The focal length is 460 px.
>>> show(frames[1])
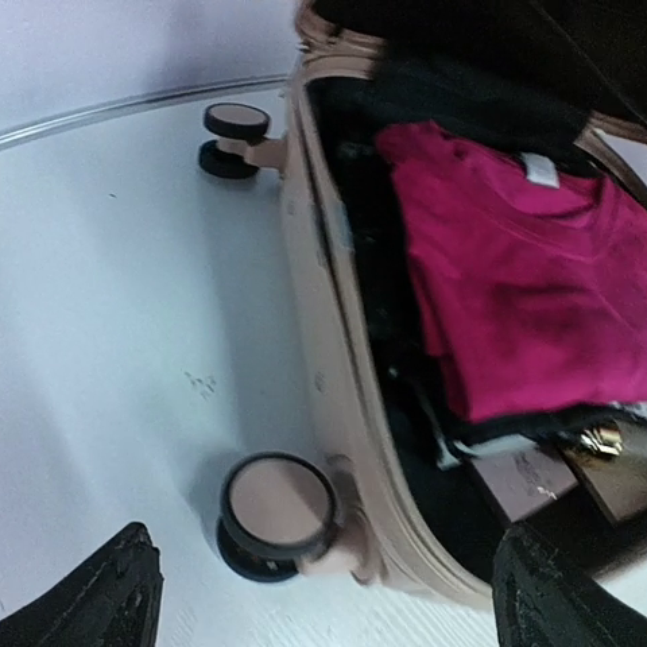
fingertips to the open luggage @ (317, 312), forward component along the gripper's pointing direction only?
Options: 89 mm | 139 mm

139 mm

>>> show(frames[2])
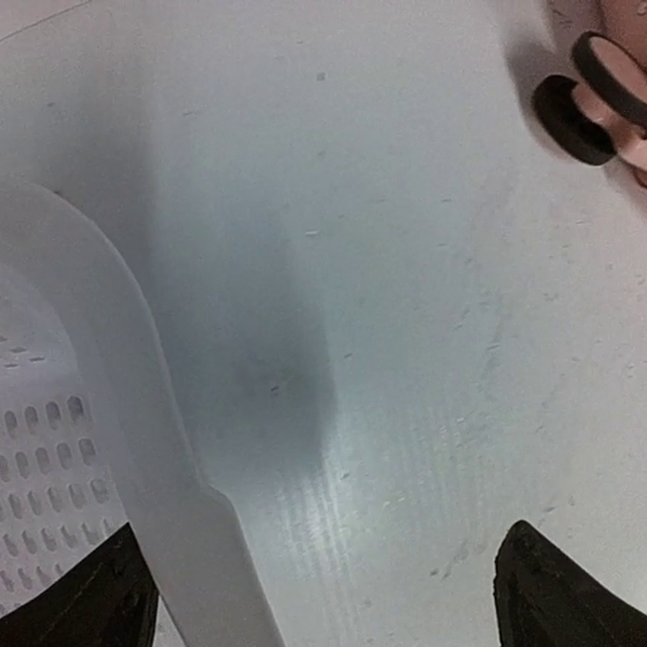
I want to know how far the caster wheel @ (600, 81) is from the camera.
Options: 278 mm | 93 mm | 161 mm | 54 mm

161 mm

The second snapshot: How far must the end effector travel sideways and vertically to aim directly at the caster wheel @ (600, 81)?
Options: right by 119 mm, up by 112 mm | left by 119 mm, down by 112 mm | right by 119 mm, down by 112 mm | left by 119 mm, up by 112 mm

right by 119 mm, up by 112 mm

